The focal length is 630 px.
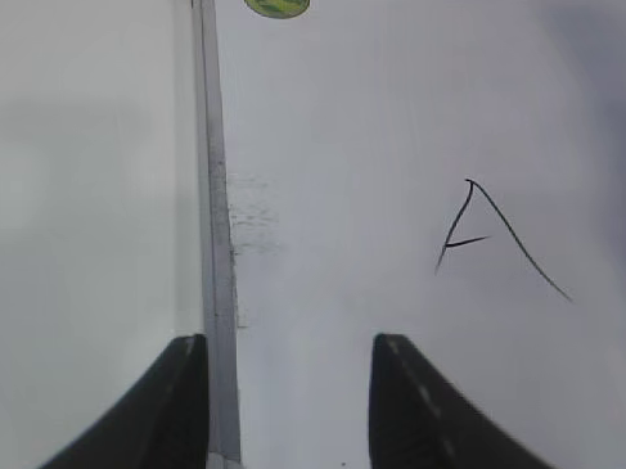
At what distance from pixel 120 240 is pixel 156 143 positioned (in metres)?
0.078

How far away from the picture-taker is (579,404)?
1.201ft

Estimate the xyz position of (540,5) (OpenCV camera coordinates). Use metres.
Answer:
(0.194, -0.196, 0.551)

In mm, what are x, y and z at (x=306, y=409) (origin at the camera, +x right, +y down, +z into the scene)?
(-4, 92, 338)

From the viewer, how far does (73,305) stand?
349 mm

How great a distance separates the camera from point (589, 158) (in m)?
0.464

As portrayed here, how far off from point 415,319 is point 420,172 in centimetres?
10.9

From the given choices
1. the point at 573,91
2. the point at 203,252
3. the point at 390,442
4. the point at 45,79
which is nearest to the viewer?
the point at 390,442

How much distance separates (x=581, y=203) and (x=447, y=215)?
97mm

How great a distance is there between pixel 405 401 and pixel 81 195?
0.334 metres

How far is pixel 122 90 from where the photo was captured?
43.5 cm

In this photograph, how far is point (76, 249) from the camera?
0.367 meters

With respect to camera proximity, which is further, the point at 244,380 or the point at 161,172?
the point at 161,172

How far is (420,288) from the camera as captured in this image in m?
0.386

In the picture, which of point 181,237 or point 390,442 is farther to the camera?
point 181,237

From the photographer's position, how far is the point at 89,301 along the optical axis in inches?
13.87

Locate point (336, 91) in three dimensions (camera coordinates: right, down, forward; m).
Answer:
(0.017, -0.104, 0.461)

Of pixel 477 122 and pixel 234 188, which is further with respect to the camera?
pixel 477 122

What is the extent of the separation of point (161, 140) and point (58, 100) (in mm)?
77

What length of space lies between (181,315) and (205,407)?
0.812ft

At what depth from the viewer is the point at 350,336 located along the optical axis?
1.192ft

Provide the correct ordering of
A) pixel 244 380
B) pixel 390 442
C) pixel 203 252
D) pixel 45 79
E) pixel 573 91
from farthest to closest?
pixel 573 91
pixel 45 79
pixel 203 252
pixel 244 380
pixel 390 442

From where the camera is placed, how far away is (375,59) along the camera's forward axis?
1.592 feet
